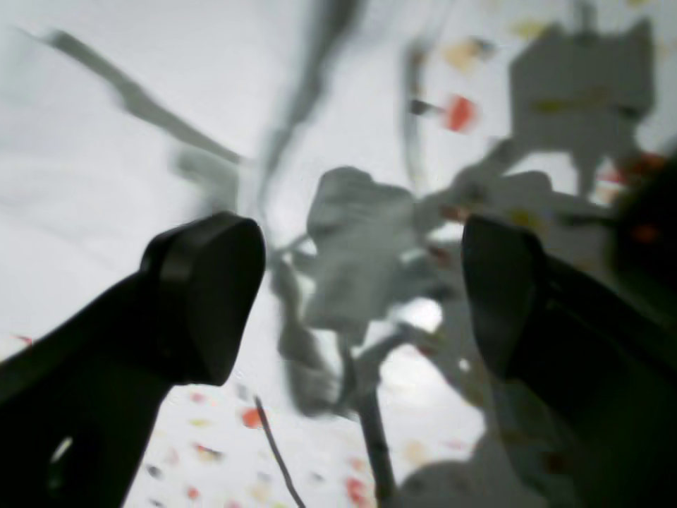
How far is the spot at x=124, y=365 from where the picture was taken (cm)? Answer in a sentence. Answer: The camera is separated from the spot at x=124, y=365 by 7.0 centimetres.
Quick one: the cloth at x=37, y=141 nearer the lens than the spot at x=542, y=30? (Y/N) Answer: N
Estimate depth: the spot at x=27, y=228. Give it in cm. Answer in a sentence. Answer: The spot at x=27, y=228 has a depth from the camera of 24.1 centimetres.
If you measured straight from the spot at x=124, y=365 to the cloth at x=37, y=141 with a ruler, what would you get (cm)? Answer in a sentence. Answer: Going straight from the spot at x=124, y=365 to the cloth at x=37, y=141 covers 23.5 centimetres.
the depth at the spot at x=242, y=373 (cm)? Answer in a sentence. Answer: The spot at x=242, y=373 appears at a camera distance of 20.1 centimetres.
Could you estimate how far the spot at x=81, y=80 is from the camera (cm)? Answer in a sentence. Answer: The spot at x=81, y=80 has a depth from the camera of 22.3 centimetres.
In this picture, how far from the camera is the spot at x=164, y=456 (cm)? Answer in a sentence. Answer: Judging by eye, the spot at x=164, y=456 is 21.7 centimetres from the camera.
